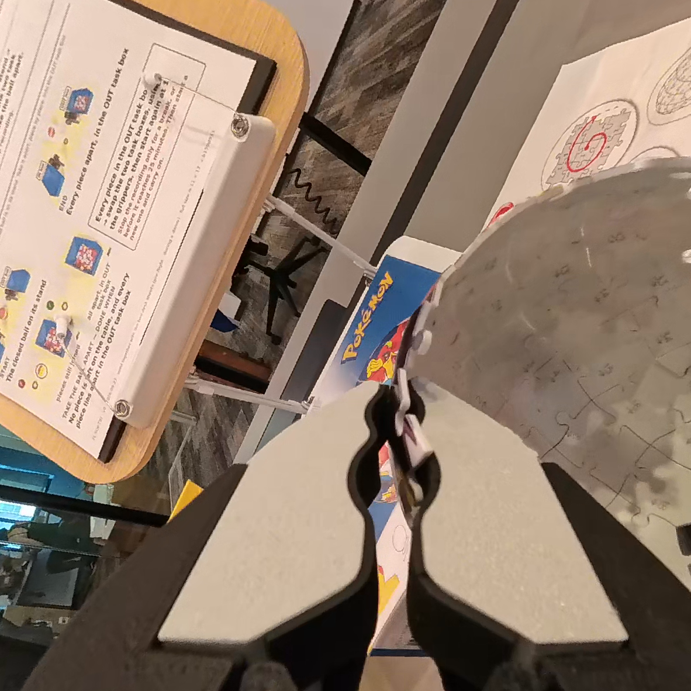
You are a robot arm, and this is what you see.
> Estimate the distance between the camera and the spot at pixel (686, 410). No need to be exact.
16 cm
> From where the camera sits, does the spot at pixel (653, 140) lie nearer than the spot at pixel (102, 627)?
no
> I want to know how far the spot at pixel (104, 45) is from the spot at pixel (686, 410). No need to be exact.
42 cm
